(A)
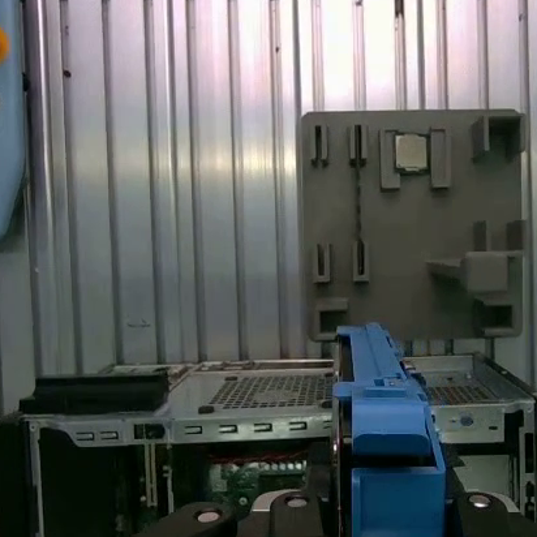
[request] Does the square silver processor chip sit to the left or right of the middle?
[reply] Right
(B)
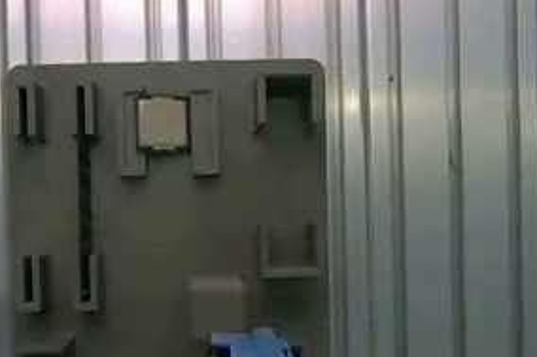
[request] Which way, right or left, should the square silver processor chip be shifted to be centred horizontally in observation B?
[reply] Right
